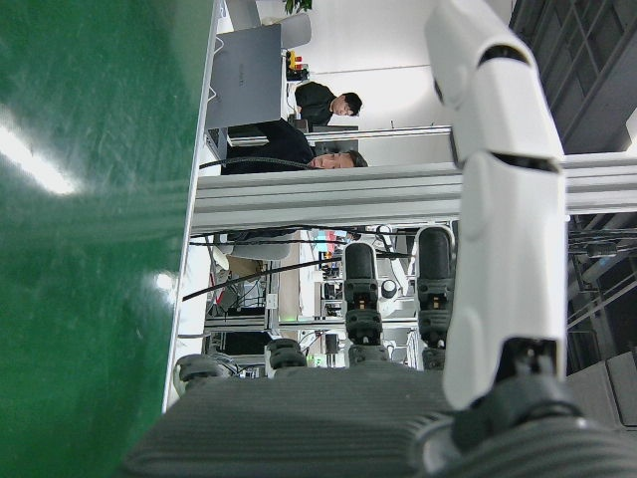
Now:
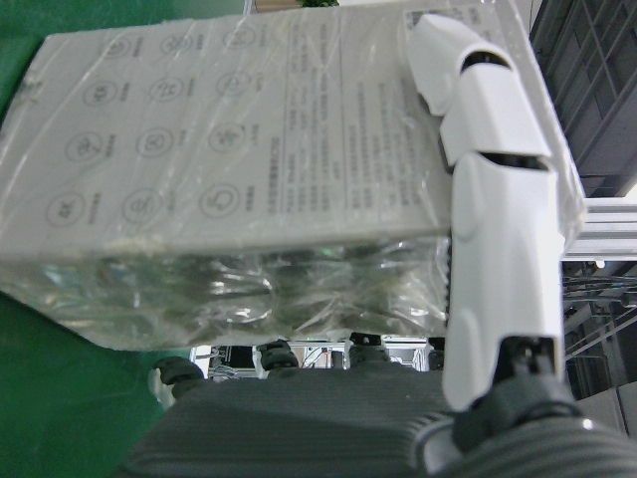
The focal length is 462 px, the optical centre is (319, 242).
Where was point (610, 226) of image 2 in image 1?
[577, 181]
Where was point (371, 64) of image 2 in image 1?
out of view
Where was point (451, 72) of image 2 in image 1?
moved
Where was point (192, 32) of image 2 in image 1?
out of view
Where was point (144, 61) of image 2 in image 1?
out of view
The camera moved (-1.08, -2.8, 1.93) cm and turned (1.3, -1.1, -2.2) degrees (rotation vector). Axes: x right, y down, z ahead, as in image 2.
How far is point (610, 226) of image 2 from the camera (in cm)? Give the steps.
Same point in image 1: (577, 181)
Lens distortion: small
Without the rotation = (577, 181) rotated by (-1.3, 1.1, 2.2) degrees = (590, 201)
Shift in y = 201 - 226 = -25 px
Pixels from centre = 201 - 242 = -41 px
Depth = (focal length * move down - pixels from centre * move ahead) / shift = (462 * (-2.8) - (-41) * 1.93) / (-25) = (-1293.6 - (-79.13)) / (-25) = -1214.47 / (-25) = 48.6 cm
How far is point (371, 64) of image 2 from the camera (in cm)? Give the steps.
Same point in image 1: out of view, so can't triangulate
Depth ≈ 13.1 cm
